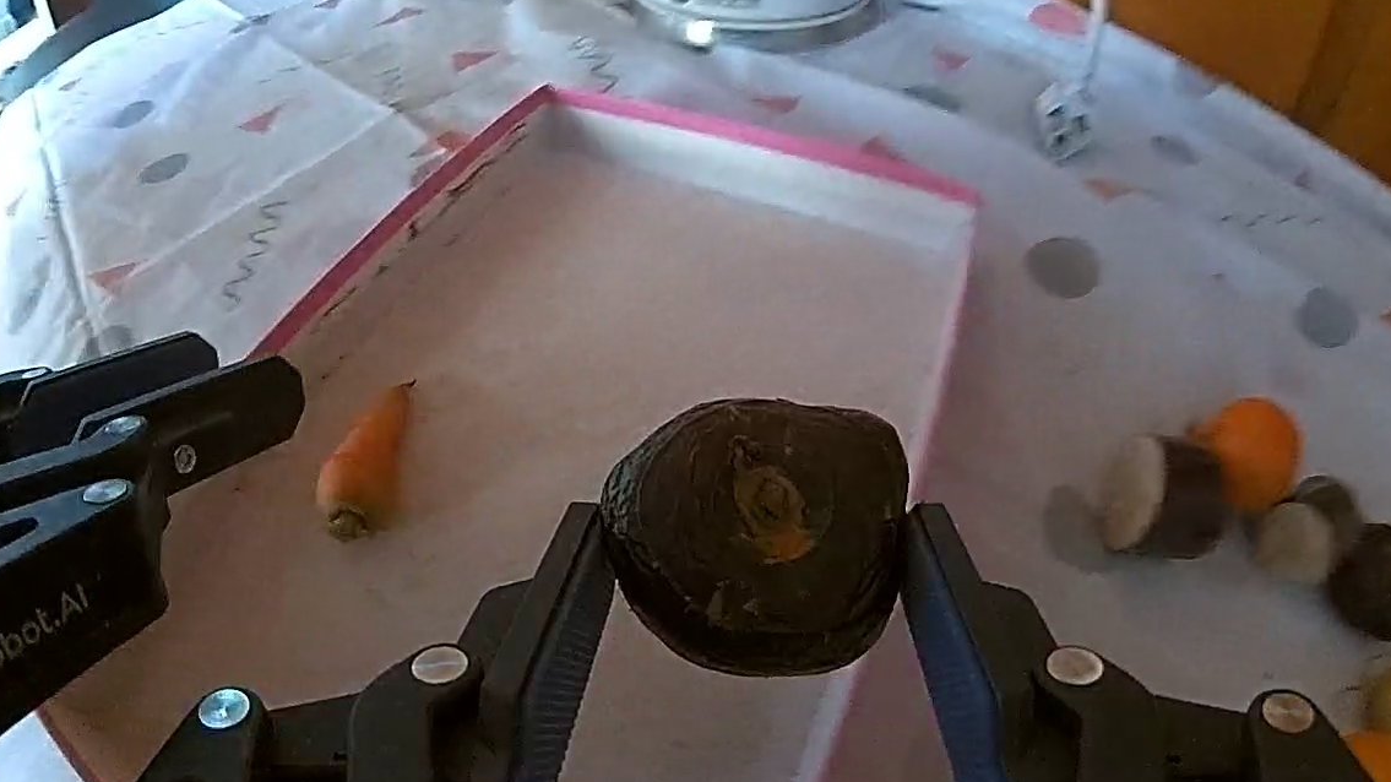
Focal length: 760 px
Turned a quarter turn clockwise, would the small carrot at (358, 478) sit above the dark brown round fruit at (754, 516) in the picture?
Yes.

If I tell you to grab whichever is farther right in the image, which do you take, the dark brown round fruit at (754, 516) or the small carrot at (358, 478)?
The dark brown round fruit.

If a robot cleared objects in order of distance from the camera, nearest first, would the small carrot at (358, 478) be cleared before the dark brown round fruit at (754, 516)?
No.

